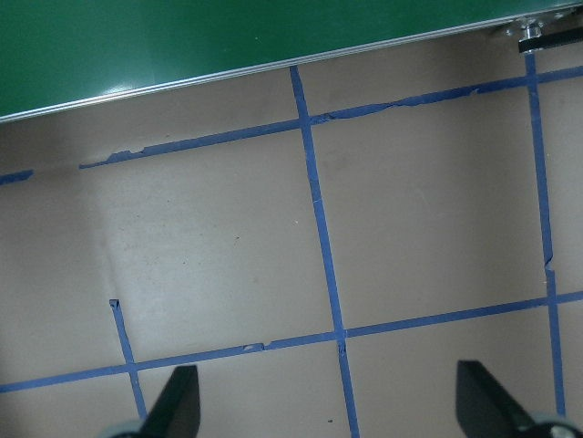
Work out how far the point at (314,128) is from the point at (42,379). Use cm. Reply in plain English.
The point at (314,128) and the point at (42,379) sit about 43.7 cm from each other.
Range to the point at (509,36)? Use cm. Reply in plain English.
Judging by eye, the point at (509,36) is 43.1 cm from the camera.
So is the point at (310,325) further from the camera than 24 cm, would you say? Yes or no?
yes
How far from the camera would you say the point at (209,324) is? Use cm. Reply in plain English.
The distance between the lens and the point at (209,324) is 48.6 cm.
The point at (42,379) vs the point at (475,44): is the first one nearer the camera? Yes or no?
no
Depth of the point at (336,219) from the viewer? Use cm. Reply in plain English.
The point at (336,219) sits 46.4 cm from the camera.
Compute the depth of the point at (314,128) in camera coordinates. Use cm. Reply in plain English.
Seen from the camera, the point at (314,128) lies at a depth of 45.1 cm.
